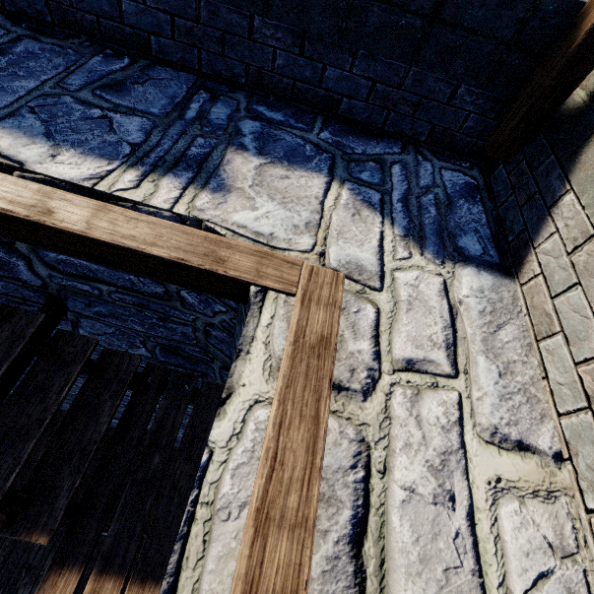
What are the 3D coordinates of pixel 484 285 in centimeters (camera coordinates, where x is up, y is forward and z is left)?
(7, 189, -110)

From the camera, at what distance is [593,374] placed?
1.37 metres

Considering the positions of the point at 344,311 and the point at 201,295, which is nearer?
the point at 344,311

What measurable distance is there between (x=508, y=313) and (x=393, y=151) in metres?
1.50

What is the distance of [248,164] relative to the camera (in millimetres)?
2031

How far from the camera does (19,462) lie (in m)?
2.06

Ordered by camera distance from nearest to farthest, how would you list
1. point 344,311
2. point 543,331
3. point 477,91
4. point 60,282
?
1. point 344,311
2. point 543,331
3. point 477,91
4. point 60,282

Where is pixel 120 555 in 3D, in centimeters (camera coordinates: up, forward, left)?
(-185, 220, 127)

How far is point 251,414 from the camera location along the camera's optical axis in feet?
3.92

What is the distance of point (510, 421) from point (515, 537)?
17.6 inches

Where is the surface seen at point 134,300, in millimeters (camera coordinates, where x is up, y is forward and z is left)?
(-33, 2533, 1328)

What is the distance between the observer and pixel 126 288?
94.2 inches

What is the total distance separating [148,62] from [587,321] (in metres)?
3.29

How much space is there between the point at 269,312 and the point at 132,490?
2.09m

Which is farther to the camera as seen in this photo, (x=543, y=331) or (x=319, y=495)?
(x=543, y=331)

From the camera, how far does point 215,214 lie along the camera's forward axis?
1724 millimetres

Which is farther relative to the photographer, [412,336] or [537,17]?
[537,17]

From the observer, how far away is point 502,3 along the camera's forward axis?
190cm

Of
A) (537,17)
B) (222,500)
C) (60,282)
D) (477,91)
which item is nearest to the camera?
(222,500)

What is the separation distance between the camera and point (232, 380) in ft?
4.09

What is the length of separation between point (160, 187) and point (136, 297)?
110 centimetres

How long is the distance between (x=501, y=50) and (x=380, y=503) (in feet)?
8.85

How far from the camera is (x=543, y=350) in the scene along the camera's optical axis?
1.64 metres
